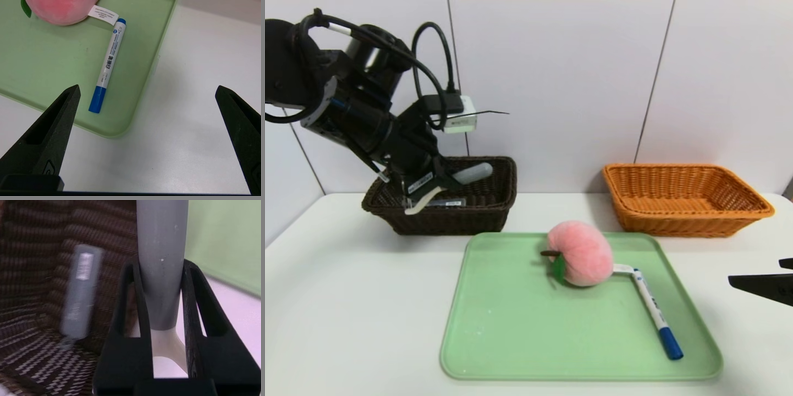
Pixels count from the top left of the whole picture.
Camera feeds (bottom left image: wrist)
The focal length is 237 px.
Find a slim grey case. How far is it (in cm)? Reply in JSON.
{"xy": [80, 291], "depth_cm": 31.7}
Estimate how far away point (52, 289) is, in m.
0.36
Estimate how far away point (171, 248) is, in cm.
12.8
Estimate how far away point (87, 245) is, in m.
0.33
